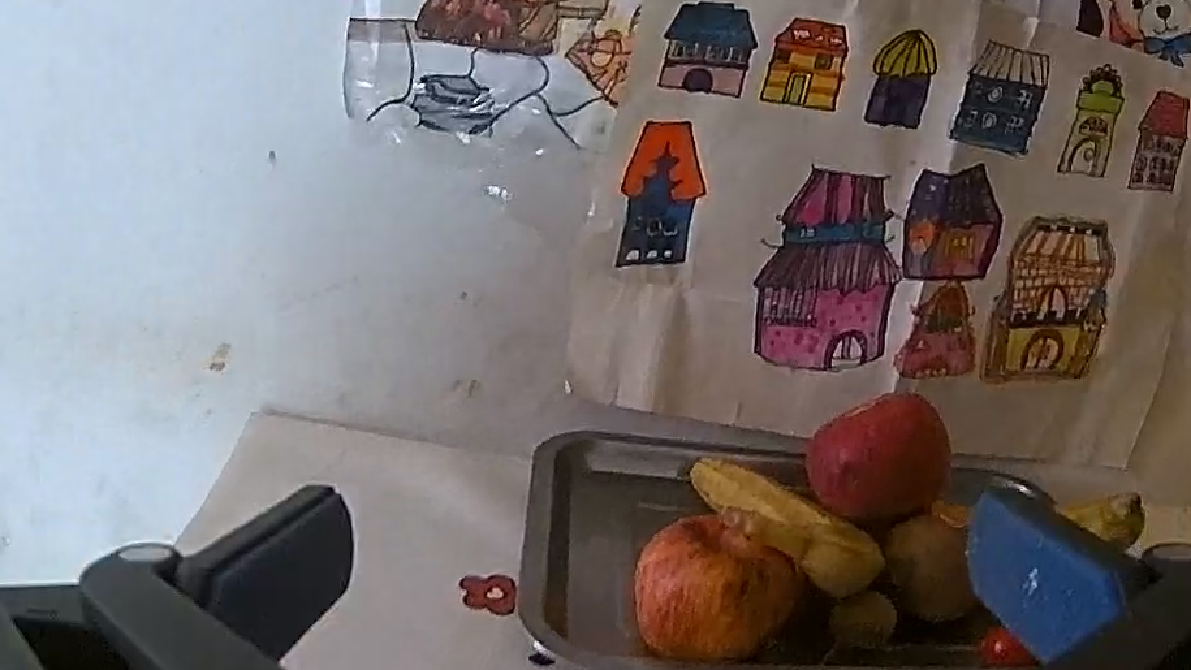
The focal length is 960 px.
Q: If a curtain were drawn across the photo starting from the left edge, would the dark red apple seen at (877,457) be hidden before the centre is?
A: no
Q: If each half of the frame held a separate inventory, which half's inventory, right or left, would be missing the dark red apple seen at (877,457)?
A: left
